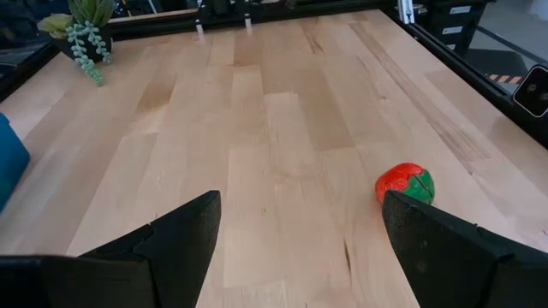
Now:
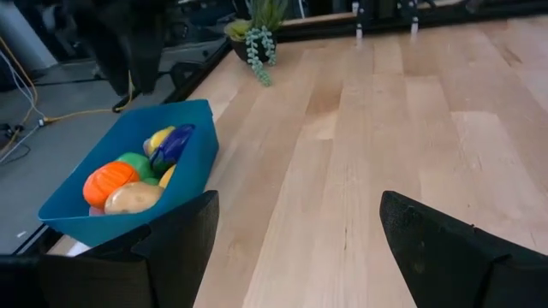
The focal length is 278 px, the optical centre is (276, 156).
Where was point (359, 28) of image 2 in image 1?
[198, 23]
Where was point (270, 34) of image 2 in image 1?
[97, 30]
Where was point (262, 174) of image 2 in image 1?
[79, 178]
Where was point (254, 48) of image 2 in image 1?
[80, 45]
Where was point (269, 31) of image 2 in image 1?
[95, 27]
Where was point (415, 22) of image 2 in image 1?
[248, 18]
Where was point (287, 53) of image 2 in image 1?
[127, 51]
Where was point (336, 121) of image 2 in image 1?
[164, 115]
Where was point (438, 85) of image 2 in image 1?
[259, 72]
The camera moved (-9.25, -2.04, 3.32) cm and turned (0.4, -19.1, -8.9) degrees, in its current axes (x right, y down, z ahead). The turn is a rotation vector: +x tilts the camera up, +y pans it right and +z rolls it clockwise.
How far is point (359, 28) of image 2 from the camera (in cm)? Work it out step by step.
Same point in image 1: (198, 23)
Lens distortion: small
Without the rotation = (198, 23) rotated by (-0.4, 19.1, 8.9) degrees = (313, 25)
Disparity in x = 313 − 359 = -46 px
Pixels from centre = 313 − 276 = 37 px
Depth = (focal length × move right − pixels from centre × move ahead) / disparity = (278 × (-9.25) − 37 × 3.32) / (-46) = (-2571.5 − 122.84) / (-46) = -2694.34 / (-46) = 58.6 cm
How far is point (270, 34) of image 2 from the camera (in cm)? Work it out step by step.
Same point in image 1: (97, 30)
Lens distortion: small
Without the rotation = (97, 30) rotated by (-0.4, 19.1, 8.9) degrees = (226, 32)
Disparity in x = 226 − 270 = -44 px
Pixels from centre = 226 − 276 = -50 px
Depth = (focal length × move right − pixels from centre × move ahead) / disparity = (278 × (-9.25) − (-50) × 3.32) / (-44) = (-2571.5 − (-166)) / (-44) = -2405.5 / (-44) = 54.7 cm
